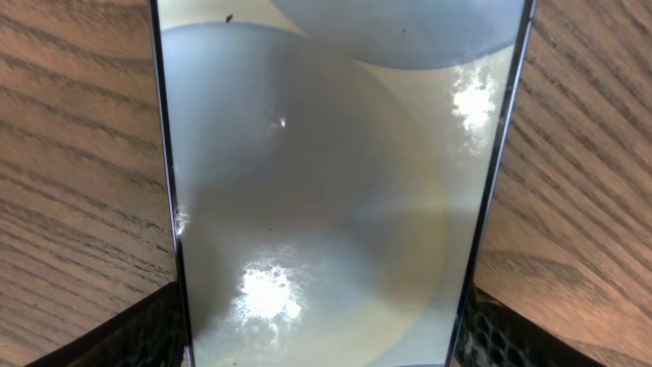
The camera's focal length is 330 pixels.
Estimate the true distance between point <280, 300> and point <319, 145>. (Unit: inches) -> 1.6 in
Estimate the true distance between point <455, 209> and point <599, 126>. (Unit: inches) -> 1.8 in
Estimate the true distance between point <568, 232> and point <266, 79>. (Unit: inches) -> 3.6 in
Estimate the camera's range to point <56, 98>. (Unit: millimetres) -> 82 mm
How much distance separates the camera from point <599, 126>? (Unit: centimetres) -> 8.3 cm
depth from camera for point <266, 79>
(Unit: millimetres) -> 66 mm
